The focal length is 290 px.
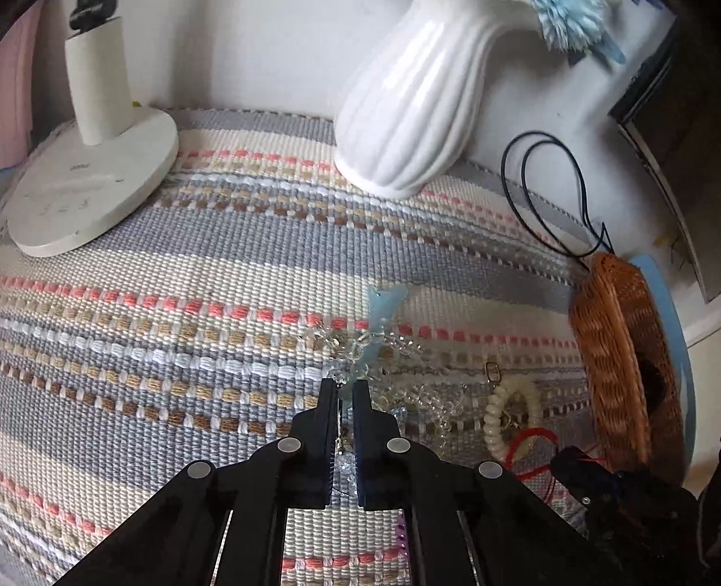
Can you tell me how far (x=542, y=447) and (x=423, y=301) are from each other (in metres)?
0.138

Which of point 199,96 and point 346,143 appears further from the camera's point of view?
point 199,96

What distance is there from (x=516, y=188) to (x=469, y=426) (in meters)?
0.281

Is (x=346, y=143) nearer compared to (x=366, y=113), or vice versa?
(x=366, y=113)

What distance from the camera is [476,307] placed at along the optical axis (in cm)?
19.1

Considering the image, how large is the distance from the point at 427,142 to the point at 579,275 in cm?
25.4

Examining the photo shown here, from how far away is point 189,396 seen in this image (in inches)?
4.36

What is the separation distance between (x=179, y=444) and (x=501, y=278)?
9.39 inches

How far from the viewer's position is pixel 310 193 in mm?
190

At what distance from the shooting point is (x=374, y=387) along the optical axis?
14.3 centimetres

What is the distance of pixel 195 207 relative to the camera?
0.512ft

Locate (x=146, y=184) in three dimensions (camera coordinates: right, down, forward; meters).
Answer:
(-0.131, -0.070, 0.137)

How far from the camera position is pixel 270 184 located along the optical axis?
0.600 ft

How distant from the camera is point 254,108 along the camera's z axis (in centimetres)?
22.7

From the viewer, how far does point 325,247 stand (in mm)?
172

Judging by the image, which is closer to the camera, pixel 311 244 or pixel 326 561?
pixel 326 561

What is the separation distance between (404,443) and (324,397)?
3.7 centimetres

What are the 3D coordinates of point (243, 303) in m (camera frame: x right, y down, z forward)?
(-0.059, 0.005, 0.141)

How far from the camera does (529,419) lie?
0.156 m

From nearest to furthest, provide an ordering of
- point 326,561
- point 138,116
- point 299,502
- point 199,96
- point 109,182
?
point 299,502 < point 326,561 < point 109,182 < point 138,116 < point 199,96

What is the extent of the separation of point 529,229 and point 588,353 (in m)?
0.138

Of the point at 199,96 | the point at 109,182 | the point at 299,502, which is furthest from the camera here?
the point at 199,96

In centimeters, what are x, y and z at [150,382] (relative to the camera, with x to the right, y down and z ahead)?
(-9.7, 4.0, 10.6)
